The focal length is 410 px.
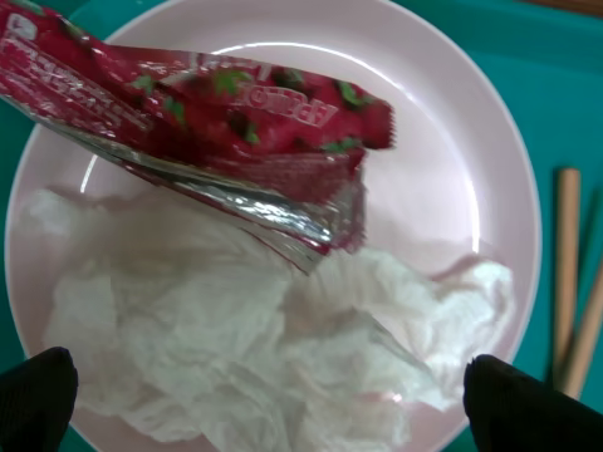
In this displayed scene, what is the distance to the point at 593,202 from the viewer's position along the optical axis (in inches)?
7.53

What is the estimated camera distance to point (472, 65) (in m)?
0.146

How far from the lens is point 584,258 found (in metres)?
0.194

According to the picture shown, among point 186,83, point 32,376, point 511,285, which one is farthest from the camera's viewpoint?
point 511,285

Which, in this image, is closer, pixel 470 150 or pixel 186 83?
pixel 186 83

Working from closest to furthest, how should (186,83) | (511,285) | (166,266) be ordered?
(186,83) < (166,266) < (511,285)

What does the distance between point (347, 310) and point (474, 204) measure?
0.066m

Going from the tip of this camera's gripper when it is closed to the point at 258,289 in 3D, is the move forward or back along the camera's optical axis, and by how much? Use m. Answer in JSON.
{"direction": "forward", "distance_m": 0.051}

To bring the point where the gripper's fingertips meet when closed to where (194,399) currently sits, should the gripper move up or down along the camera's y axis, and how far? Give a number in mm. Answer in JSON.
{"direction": "down", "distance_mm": 27}

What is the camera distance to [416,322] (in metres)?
0.161

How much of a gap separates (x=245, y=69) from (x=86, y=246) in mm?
80

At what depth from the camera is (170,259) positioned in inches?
5.57

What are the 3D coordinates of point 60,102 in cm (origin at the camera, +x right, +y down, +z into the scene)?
(-6.4, -3.3, 10.5)

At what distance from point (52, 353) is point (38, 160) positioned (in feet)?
0.224

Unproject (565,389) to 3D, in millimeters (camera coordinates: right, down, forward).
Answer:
(118, 73, 189)

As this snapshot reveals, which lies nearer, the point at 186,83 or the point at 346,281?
the point at 186,83

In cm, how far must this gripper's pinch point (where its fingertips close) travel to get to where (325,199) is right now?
5.7

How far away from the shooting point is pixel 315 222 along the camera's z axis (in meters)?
0.130

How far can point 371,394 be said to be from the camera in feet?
0.504

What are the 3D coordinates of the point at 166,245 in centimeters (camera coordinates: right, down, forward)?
(-4.8, 0.7, 14.3)

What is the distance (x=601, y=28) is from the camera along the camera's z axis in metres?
0.171

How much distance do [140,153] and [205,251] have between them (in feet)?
0.145

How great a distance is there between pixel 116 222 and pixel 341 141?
8.2 centimetres

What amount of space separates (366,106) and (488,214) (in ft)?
0.228

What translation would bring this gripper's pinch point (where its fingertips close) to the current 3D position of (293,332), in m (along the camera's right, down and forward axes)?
(0.005, 0.005, 0.054)

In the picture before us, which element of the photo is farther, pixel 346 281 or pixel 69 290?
pixel 346 281

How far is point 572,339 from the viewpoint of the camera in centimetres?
19.4
